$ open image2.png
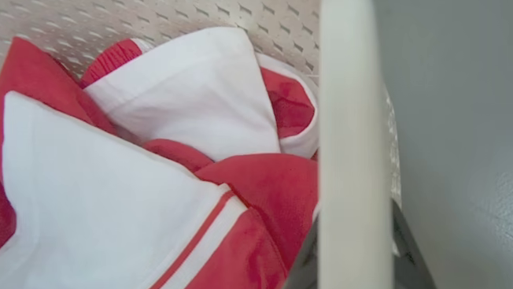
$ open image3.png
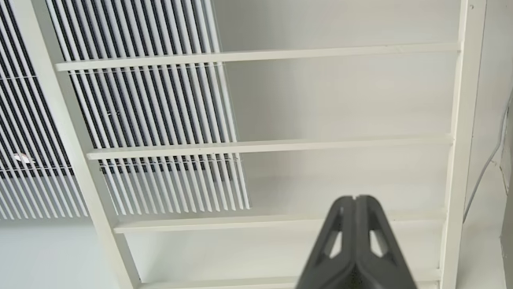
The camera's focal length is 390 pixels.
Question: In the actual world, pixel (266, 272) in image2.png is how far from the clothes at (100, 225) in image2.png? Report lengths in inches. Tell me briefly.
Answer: Roughly 3.1 inches in a straight line.

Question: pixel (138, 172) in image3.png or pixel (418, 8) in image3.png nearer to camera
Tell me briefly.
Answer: Pixel (418, 8) in image3.png, I think.

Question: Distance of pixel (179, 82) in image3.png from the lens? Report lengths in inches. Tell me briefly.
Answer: It's 35.1 inches away.

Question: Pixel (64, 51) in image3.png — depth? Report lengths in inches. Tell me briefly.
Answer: It's roughly 35.5 inches from the lens.

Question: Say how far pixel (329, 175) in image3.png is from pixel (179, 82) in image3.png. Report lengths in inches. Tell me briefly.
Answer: Approximately 17.7 inches.

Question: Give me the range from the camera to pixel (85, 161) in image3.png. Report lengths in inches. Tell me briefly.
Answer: 37.1 inches from the camera.

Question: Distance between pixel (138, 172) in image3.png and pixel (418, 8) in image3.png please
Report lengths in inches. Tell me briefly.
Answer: 29.8 inches

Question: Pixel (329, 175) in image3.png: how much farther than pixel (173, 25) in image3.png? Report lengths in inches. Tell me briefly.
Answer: 8.5 inches, approximately.

